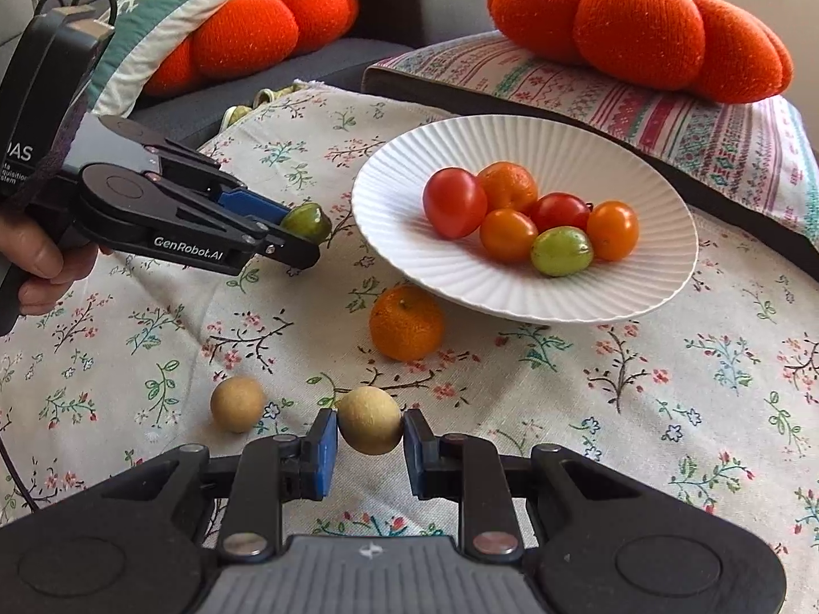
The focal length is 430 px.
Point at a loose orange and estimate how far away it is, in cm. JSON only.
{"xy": [407, 323], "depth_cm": 19.6}
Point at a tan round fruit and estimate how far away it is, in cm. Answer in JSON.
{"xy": [370, 420], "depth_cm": 14.0}
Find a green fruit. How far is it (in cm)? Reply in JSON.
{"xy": [308, 220], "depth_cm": 24.5}
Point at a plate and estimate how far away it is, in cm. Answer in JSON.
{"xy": [401, 174], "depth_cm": 27.2}
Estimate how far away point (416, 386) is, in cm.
20.2
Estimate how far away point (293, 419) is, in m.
0.198
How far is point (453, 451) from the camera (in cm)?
10.6
